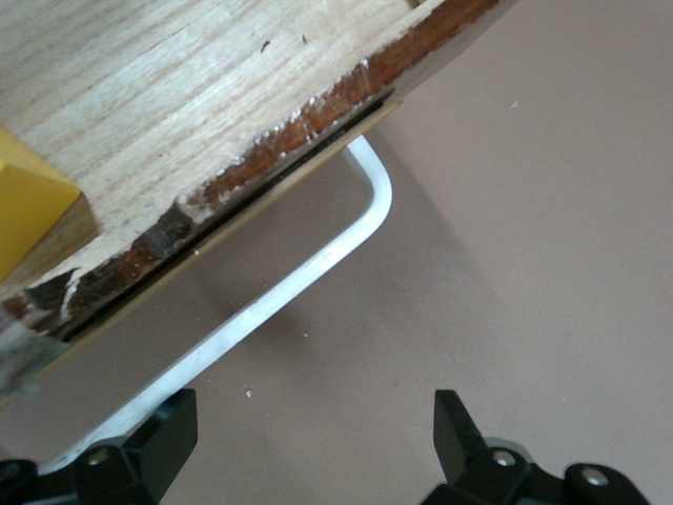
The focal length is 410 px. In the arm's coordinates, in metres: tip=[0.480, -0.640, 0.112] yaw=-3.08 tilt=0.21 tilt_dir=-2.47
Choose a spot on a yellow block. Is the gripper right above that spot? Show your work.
Yellow block: pixel (36, 194)
Going straight down, the gripper lands at: (296, 352)
Error right in the image ≈ -0.087 m
Error up in the image ≈ 0.083 m
Image right, in the arm's axes = (cos(yaw), sin(yaw)) = (cos(-3.08), sin(-3.08)) = (-0.998, -0.062)
Image up, in the arm's axes = (-sin(yaw), cos(yaw)) = (0.062, -0.998)
Move = error right * image right + error up * image up = -0.087 * (-0.998, -0.062) + 0.083 * (0.062, -0.998) = (0.092, -0.077) m
Target = tip + move = (0.480, -0.640) + (0.092, -0.077) = (0.572, -0.717) m
Distance to move = sqrt(0.092^2 + (-0.077)^2) = 0.120 m
Lined up (within 0.02 m)? 0.120 >= 0.02, so no
